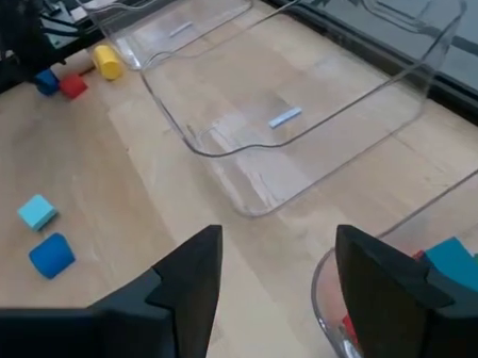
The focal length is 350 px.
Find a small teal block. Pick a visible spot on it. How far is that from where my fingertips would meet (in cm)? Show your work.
Where the fingertips would meet: at (281, 238), depth ≈ 10.9 cm
Small teal block: at (37, 210), depth ≈ 37.7 cm
Forward = object depth - fingertip depth = 37.7 - 10.9 = 26.8 cm
Right of the fingertips ≈ -24.2 cm
Down from the fingertips ≈ 1.5 cm
Distance = sqrt(forward^2 + right^2 + down^2) = sqrt(26.8^2 + (-24.2)^2 + 1.5^2) = 36.1 cm
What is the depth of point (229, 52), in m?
0.497
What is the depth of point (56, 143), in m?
0.465
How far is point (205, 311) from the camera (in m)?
0.080
